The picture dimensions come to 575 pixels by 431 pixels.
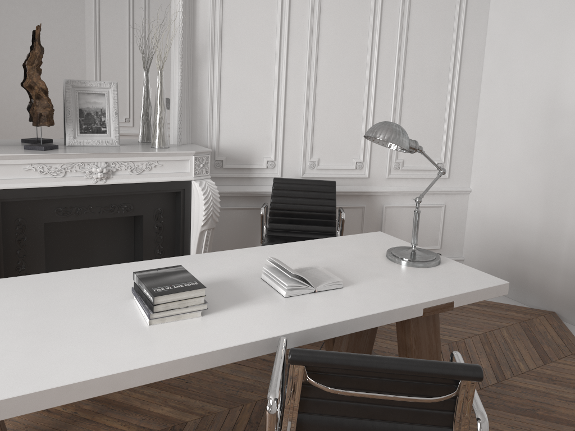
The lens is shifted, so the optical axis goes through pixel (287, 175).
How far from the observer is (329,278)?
2122 millimetres

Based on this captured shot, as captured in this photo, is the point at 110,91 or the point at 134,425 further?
the point at 110,91

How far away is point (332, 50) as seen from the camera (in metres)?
3.92

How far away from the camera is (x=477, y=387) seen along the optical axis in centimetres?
274

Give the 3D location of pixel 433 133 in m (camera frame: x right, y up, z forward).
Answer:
(1.26, 0.36, 4.27)

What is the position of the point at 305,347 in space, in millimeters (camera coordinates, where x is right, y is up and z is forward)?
(113, -1073, 3087)

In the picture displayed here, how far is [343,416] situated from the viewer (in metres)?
1.35

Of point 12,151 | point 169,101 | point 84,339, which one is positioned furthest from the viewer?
point 169,101

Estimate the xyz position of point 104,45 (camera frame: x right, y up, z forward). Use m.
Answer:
(-1.22, 0.87, 3.31)

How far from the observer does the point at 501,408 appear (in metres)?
2.57

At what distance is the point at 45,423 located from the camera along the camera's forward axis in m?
2.29

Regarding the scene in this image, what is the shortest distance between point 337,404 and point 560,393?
2032 mm

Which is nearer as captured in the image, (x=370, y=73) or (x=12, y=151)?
(x=12, y=151)

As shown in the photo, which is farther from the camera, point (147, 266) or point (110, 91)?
point (110, 91)

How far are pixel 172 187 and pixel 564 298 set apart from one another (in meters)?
3.01

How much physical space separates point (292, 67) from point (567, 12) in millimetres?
2057

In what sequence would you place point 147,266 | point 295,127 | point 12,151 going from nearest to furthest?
point 147,266
point 12,151
point 295,127

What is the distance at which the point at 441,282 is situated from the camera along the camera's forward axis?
2.23 meters

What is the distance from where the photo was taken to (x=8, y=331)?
160 cm

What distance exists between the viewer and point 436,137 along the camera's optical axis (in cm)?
428

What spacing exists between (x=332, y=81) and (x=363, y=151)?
641 millimetres

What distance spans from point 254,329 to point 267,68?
252 centimetres

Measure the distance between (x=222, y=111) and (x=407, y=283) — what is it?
83.9 inches
